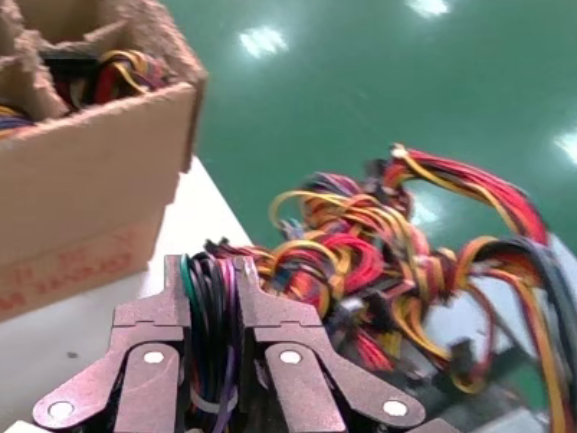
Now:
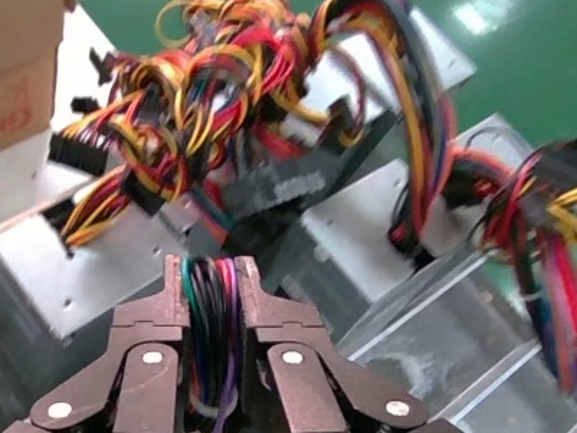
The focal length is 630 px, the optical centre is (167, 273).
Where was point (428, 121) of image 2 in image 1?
[569, 396]
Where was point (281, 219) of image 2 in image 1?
out of view
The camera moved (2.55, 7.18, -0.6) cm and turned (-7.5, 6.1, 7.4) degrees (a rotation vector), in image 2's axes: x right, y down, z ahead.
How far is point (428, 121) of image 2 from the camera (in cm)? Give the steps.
In image 1: (569, 396)
Lens distortion: small
Corrected for the turn = (569, 396) rotated by (7.5, -6.1, -7.4) degrees = (483, 263)
Parallax in y = 263 − 121 = 142 px
Pixels from centre = 263 − 273 = -10 px
Depth = (focal length × move down − pixels from centre × move ahead) / parallax = (630 × 7.18 − (-10) × (-0.6)) / 142 = (4523.4 − 6) / 142 = 4517.4 / 142 = 31.8 cm
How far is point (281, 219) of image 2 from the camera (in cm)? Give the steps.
In image 1: out of view, so can't triangulate
Estimated depth ≈ 33.6 cm
